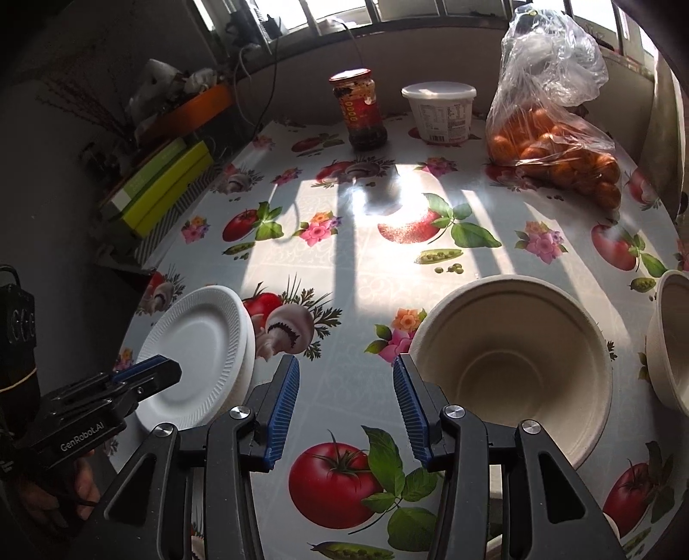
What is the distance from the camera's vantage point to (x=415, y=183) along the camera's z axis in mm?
304

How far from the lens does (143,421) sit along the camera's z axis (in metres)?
0.20

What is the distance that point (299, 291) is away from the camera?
257 millimetres

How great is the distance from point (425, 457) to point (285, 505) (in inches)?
5.93

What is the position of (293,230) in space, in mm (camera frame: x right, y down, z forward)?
(-63, -78, 318)

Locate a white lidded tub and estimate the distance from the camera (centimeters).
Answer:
(439, 112), 29.9 centimeters

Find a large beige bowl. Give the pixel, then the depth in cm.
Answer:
[508, 371], 15.4 cm

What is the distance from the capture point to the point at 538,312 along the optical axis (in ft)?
0.45

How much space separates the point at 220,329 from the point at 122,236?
471mm

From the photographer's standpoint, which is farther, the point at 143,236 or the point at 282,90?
the point at 282,90

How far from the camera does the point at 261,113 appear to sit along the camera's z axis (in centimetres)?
56.6

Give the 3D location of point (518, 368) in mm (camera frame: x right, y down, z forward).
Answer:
(124, 54, 152)

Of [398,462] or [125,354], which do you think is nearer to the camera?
[398,462]

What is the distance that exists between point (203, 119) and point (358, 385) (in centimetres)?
67.5

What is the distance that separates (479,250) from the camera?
0.22 m

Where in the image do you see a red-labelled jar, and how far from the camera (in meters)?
(360, 112), 0.336 meters

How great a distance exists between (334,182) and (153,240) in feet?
1.33

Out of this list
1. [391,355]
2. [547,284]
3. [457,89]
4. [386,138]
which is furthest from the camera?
[386,138]

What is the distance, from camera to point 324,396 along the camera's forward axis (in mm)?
190

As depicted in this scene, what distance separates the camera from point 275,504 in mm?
147
